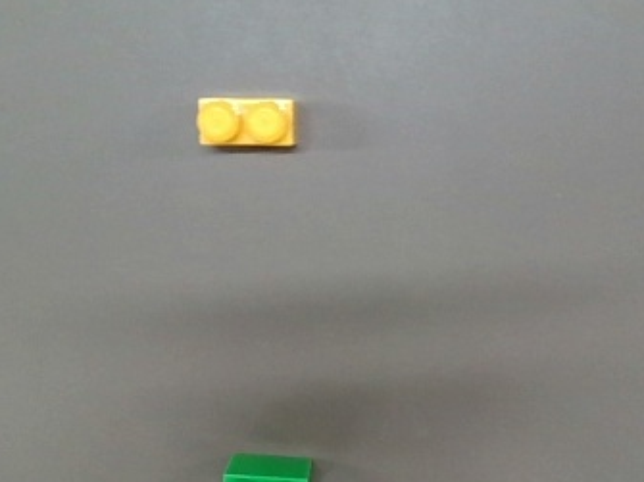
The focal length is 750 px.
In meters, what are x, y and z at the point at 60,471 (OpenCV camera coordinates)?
(-0.206, 0.182, 0.592)

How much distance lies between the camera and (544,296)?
21.72 inches

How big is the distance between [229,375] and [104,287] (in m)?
0.114

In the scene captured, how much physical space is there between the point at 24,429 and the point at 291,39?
0.361 m

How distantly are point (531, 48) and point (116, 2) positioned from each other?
0.293m

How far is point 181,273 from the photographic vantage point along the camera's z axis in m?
0.564

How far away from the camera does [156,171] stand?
55.4 centimetres

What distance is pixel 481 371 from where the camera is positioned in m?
0.563

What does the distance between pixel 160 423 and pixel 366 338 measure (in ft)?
0.570

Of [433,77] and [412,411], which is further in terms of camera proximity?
[412,411]

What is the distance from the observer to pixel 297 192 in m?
0.550

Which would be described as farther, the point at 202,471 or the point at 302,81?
the point at 202,471

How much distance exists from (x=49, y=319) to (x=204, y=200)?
0.151 metres

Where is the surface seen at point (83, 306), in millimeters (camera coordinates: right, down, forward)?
(-178, 50, 571)

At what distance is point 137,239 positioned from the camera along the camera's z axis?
0.562 meters

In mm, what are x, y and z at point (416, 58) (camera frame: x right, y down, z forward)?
(68, -129, 532)

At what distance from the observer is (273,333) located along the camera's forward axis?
22.32 inches

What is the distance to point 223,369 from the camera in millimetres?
573

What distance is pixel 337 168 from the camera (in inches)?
21.51

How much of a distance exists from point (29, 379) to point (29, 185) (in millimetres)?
149
